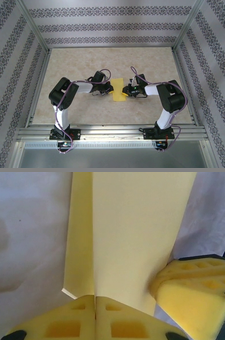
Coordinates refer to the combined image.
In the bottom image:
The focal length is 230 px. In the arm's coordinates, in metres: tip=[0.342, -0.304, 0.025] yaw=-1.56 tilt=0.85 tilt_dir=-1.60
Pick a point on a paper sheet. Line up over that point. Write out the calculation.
Paper sheet: at (143, 190)
Going straight down, the gripper lands at: (81, 298)
Gap right in the picture ≈ 0.036 m
Gap up in the picture ≈ 0.042 m
Picture right, in the arm's axes = (cos(yaw), sin(yaw)) = (cos(-1.56), sin(-1.56)) = (0.011, -1.000)
Picture up, in the arm's axes = (-sin(yaw), cos(yaw)) = (1.000, 0.011)
Move = gap right × picture right + gap up × picture up = 0.036 × (0.011, -1.000) + 0.042 × (1.000, 0.011) = (0.042, -0.036) m
Target = tip + move = (0.342, -0.304) + (0.042, -0.036) = (0.384, -0.340) m
Distance to move = √(0.042² + (-0.036)²) = 0.055 m
Already lined up (within 0.02 m)? 0.055 ≥ 0.02, so no
